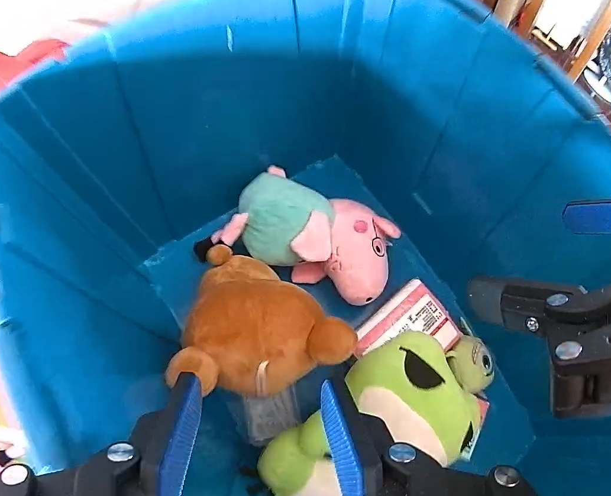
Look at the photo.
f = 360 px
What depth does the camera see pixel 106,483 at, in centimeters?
6.0 centimeters
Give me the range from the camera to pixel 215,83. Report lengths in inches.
9.0 inches
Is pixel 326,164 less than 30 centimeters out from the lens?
no
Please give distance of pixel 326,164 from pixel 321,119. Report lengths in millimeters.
70 millimeters
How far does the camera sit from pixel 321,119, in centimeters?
33.5 centimeters
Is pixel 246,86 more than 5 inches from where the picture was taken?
yes
